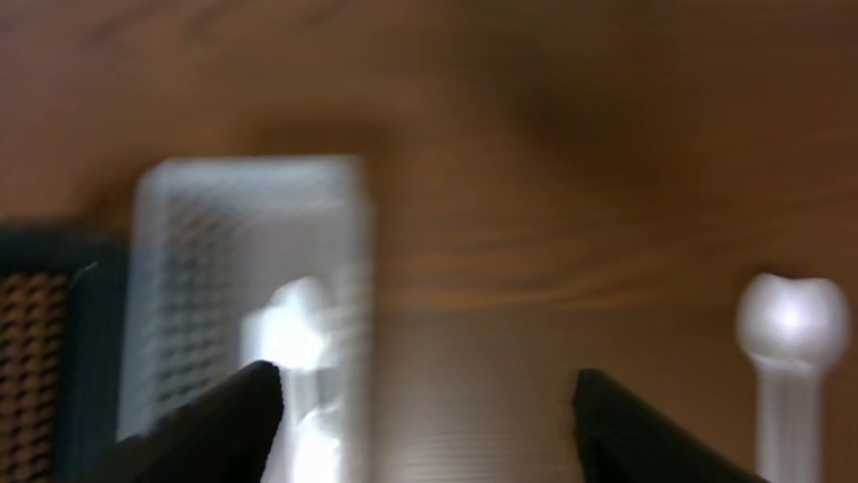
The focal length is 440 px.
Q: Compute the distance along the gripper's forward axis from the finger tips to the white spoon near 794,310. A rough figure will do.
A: 0.18m along the approach axis.
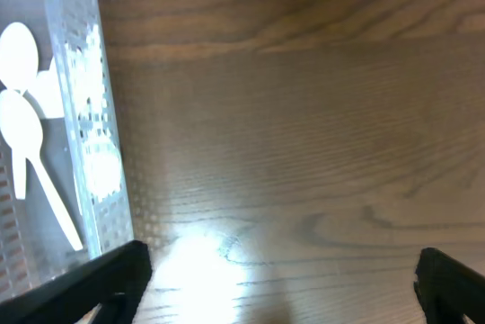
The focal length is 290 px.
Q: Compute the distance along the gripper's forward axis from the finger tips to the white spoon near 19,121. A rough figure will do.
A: 0.19m along the approach axis.
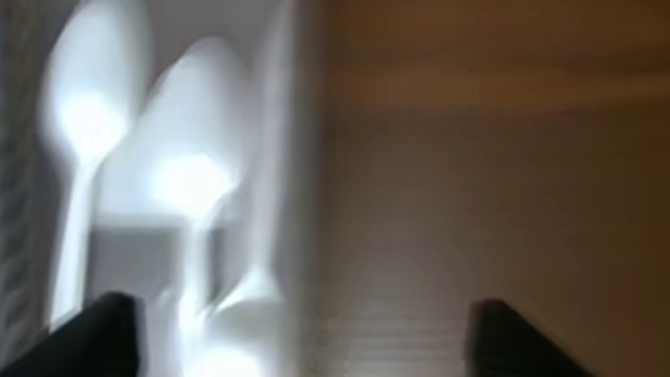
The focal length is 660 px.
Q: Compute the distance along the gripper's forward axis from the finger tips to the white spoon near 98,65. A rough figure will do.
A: 0.18m along the approach axis.
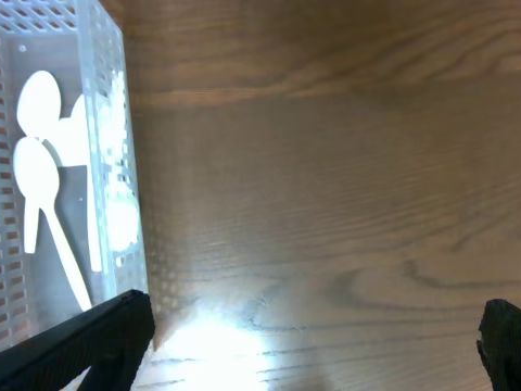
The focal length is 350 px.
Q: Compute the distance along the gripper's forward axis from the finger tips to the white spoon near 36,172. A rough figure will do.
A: 0.22m along the approach axis.
